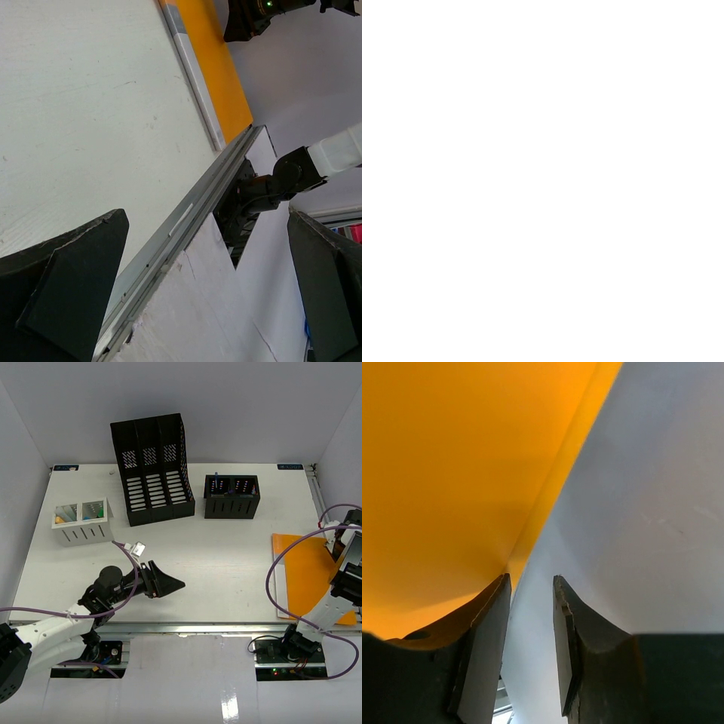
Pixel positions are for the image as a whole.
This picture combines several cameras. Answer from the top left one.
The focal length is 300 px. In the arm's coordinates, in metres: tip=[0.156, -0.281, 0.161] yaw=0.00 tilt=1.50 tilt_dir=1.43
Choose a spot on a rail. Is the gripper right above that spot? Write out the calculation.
Rail: at (200, 204)
Going straight down, the gripper lands at: (33, 257)
Offset right in the picture ≈ 0.209 m
Offset up in the picture ≈ 0.134 m
Picture right, in the arm's axes = (cos(yaw), sin(yaw)) = (cos(0.00), sin(0.00)) = (1.000, 0.000)
Picture up, in the arm's axes = (-sin(yaw), cos(yaw)) = (0.000, 1.000)
Move = offset right * picture right + offset up * picture up = 0.209 * (1.000, 0.000) + 0.134 * (0.000, 1.000) = (0.209, 0.134) m
Goal = tip + move = (0.156, -0.281) + (0.209, 0.134) = (0.365, -0.147) m
Length of the move = sqrt(0.209^2 + 0.134^2) = 0.248 m
Lined up (within 0.02 m)? 0.248 >= 0.02, so no
